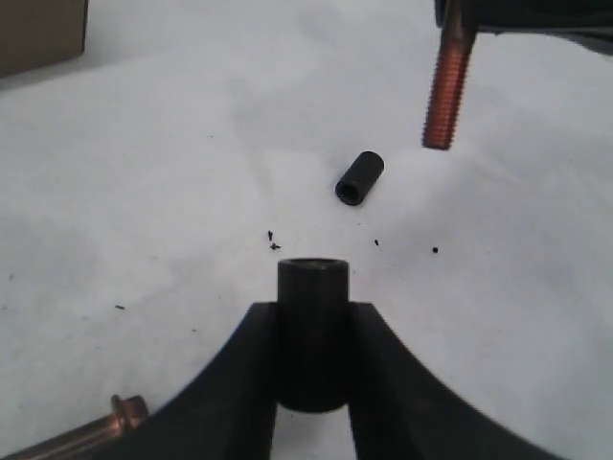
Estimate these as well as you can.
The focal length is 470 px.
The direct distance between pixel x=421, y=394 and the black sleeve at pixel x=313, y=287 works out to 3.6 cm.
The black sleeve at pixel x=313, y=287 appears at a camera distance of 10.5 cm.
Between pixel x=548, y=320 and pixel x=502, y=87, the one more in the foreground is pixel x=548, y=320.
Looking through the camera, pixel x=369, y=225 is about 26.4 cm away.
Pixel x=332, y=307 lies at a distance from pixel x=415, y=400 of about 3.4 cm.
